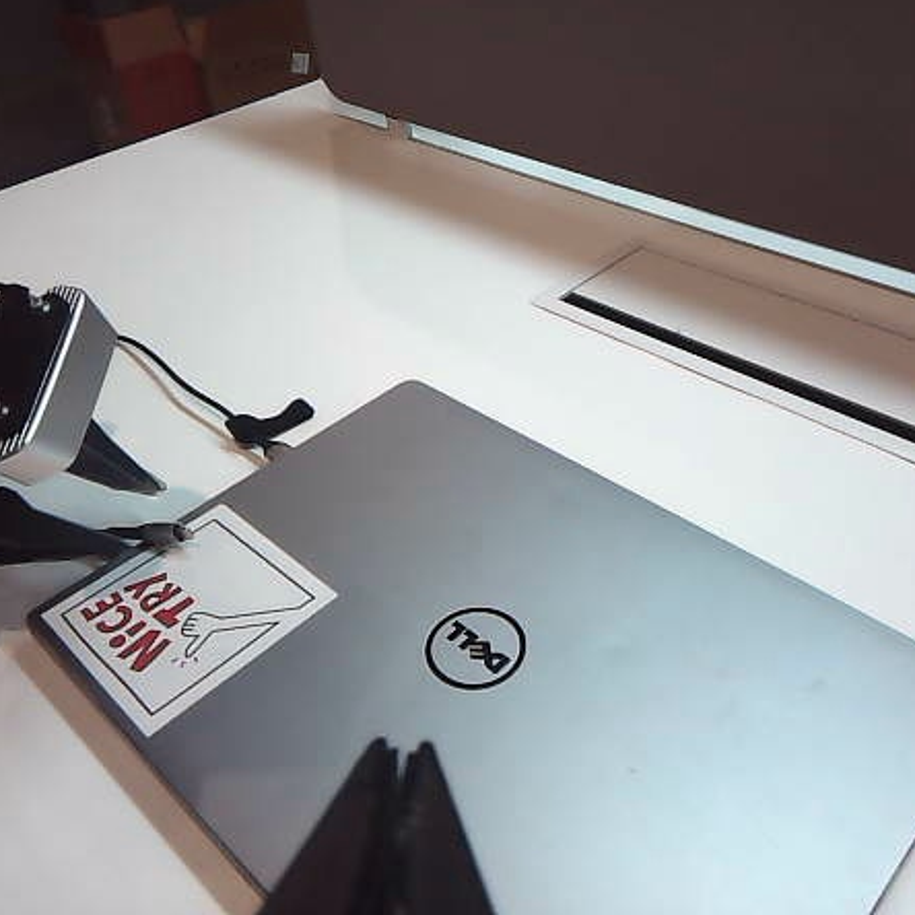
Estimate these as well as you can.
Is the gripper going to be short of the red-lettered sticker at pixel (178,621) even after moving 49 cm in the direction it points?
no
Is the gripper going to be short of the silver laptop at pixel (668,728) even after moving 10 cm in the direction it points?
yes
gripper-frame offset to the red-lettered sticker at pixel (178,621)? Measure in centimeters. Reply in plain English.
Using the gripper's own axes, the move from the fingertips to the red-lettered sticker at pixel (178,621) is 12.8 cm to the left, 19.6 cm down and 22.5 cm forward.
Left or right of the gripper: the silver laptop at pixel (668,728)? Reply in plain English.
To reach the silver laptop at pixel (668,728), the hand has to go right.
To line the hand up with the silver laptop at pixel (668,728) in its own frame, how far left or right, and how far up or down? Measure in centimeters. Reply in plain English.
The sideways and vertical offset from the gripper's axis to the silver laptop at pixel (668,728) is 6.8 cm to the right and 19.1 cm down.
